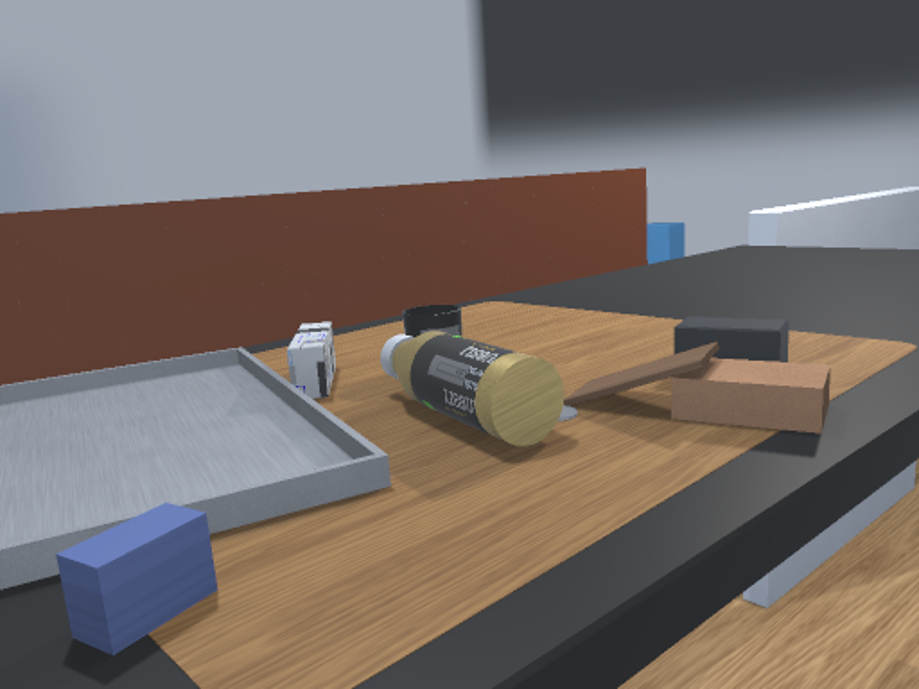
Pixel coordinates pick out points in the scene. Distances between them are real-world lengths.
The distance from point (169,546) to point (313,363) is 10.1 inches.
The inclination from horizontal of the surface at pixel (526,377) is 90 degrees.
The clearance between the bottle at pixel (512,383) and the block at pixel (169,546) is 6.1 inches.
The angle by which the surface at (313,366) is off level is 90 degrees.
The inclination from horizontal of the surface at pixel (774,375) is 1 degree.
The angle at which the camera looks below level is 12 degrees.
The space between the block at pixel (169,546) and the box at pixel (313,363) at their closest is 9.0 inches.
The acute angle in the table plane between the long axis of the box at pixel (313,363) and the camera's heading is 5 degrees.
